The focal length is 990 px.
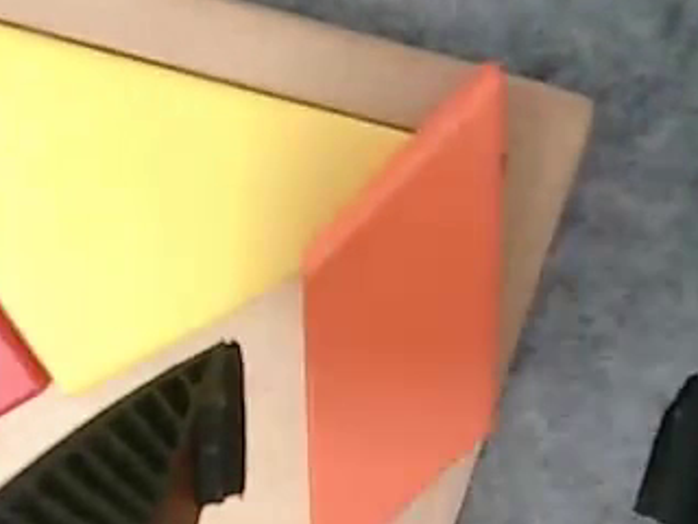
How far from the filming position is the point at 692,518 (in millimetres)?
99

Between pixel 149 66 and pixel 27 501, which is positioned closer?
pixel 27 501

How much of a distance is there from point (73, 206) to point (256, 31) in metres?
0.034

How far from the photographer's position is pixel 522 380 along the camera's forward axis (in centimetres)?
15.4

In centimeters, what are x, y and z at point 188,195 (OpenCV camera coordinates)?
(-2.2, -0.9, 13.2)

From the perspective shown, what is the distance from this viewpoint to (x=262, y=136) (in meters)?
0.130

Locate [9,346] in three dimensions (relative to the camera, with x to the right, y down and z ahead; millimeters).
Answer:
(-48, 12, 138)

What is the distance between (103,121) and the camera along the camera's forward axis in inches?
5.05

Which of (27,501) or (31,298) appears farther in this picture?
(31,298)

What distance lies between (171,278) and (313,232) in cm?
2.1

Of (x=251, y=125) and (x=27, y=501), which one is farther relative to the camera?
(x=251, y=125)

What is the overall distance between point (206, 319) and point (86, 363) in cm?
1.8

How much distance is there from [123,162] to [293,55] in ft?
0.088

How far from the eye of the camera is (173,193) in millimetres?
132

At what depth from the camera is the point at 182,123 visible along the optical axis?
129mm

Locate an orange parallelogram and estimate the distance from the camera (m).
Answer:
(408, 322), 0.117 m

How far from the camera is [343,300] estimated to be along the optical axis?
11.7cm

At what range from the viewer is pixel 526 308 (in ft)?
0.458
